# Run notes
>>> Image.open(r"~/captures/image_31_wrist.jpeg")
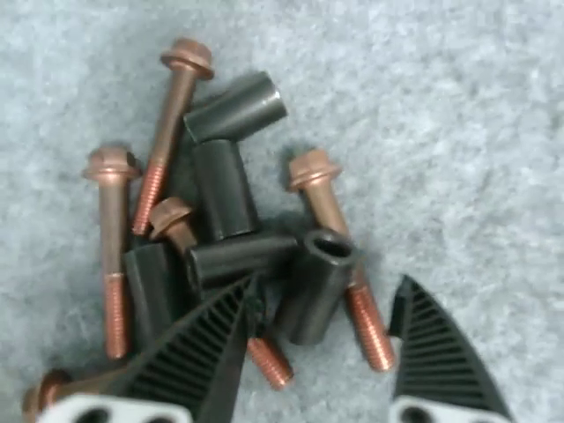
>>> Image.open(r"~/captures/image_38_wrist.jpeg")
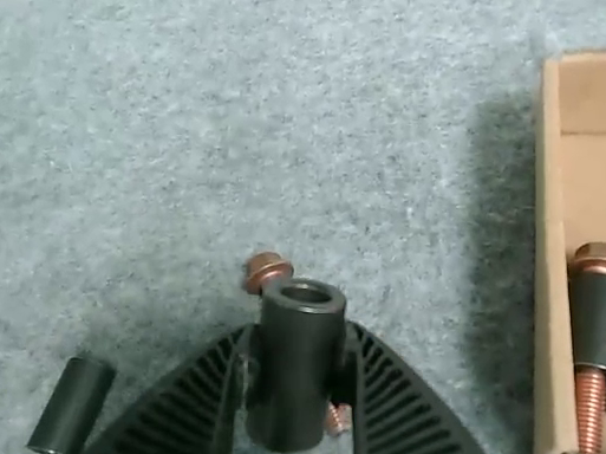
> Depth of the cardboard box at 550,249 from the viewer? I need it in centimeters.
The cardboard box at 550,249 sits 16.0 cm from the camera.
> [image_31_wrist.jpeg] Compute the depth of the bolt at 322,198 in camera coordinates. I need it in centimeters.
The bolt at 322,198 sits 13.5 cm from the camera.
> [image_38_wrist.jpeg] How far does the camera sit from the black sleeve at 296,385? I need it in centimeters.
The depth of the black sleeve at 296,385 is 11.0 cm.
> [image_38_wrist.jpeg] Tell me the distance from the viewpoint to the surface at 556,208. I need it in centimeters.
The surface at 556,208 has a depth from the camera of 16.8 cm.
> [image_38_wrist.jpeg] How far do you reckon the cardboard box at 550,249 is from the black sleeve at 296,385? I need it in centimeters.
As the crow flies, the cardboard box at 550,249 to the black sleeve at 296,385 is 9.5 cm.
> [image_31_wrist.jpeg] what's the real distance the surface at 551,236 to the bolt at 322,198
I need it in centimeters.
The bolt at 322,198 lies at a distance from the surface at 551,236 of about 7.6 cm.
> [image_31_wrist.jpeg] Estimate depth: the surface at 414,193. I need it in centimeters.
The distance from the camera to the surface at 414,193 is 13.9 cm.
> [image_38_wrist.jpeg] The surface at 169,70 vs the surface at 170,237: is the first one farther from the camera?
yes
